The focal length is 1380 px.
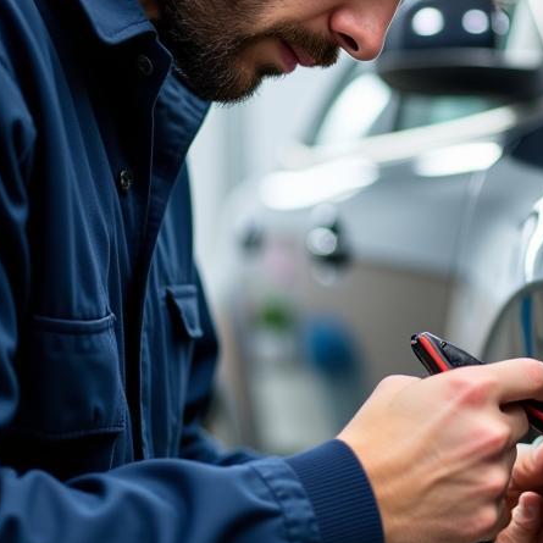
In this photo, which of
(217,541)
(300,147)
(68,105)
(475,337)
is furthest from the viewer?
(300,147)

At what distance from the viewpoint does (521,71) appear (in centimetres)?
168

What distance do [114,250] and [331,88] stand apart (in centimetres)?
194

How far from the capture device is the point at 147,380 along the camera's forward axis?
1342 mm

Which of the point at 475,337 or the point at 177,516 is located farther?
the point at 475,337

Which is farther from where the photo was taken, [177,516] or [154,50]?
[154,50]

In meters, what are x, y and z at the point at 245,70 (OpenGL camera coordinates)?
(-0.02, 0.19, -1.31)

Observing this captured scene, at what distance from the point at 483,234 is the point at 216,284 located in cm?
167

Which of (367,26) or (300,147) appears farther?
(300,147)

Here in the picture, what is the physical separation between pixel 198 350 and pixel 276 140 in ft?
27.6

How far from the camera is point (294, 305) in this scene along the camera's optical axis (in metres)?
2.47

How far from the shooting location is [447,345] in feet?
3.82

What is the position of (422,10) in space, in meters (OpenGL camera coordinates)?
(0.21, 0.36, -1.85)

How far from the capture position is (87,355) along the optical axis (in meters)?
1.08

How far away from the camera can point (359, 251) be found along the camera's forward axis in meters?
2.12

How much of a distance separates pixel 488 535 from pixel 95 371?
1.07 feet

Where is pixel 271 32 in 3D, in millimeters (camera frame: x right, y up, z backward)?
(0, 222, -1266)

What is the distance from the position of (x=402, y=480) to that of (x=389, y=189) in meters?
1.13

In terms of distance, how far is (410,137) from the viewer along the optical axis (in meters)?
2.23

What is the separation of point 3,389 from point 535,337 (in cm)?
55

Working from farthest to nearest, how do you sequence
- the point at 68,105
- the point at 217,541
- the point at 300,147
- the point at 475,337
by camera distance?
the point at 300,147 > the point at 475,337 > the point at 68,105 > the point at 217,541

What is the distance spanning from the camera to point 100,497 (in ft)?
3.13

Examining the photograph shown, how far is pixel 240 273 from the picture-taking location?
9.68 ft
